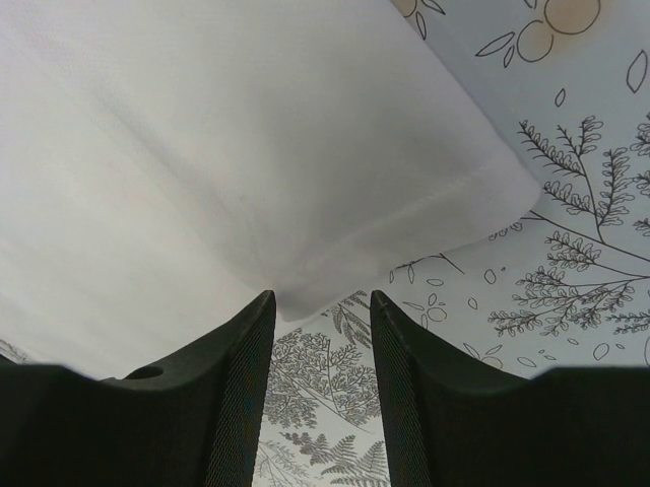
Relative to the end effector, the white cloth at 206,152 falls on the left.
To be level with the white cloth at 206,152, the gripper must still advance 4.4 cm.
